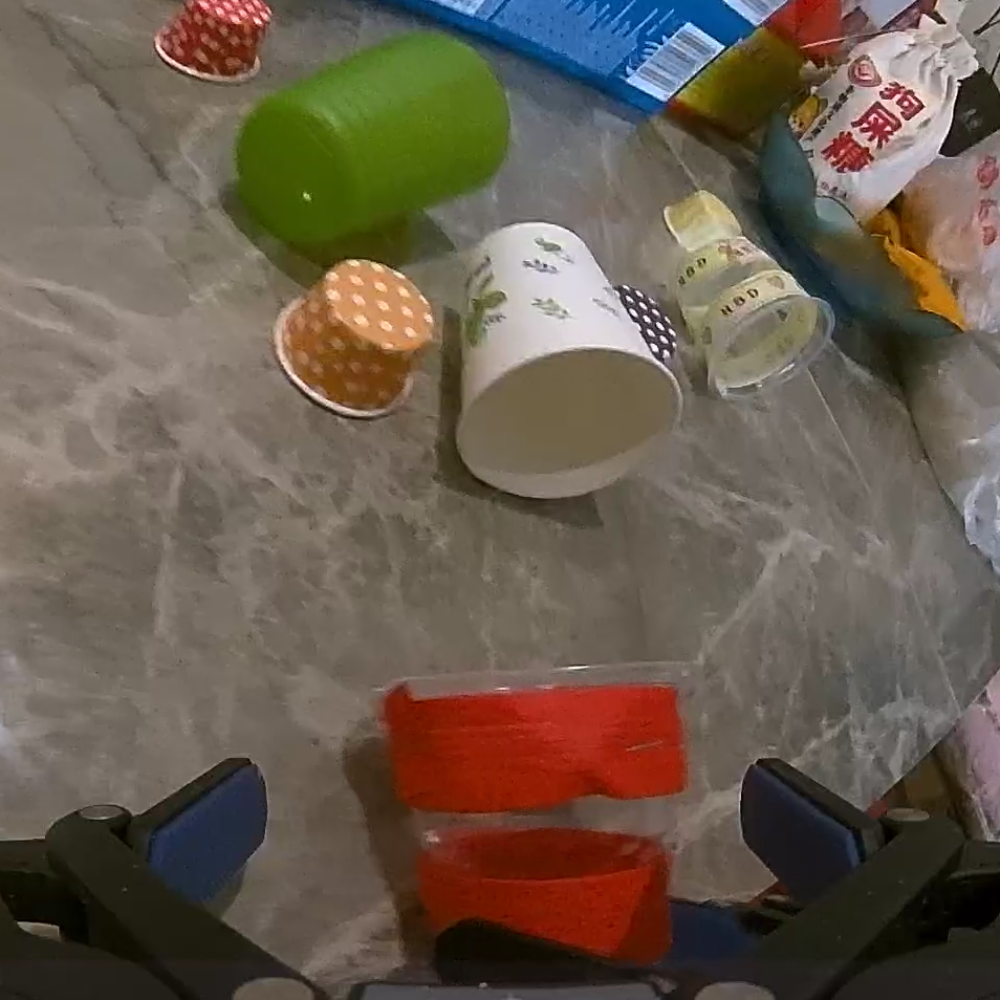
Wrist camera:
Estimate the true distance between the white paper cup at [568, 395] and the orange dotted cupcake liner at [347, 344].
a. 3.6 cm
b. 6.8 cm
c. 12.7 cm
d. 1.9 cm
b
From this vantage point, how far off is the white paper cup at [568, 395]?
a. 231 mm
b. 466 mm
a
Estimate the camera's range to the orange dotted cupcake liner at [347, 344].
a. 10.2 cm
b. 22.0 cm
b
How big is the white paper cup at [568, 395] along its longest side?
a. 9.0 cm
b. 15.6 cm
a
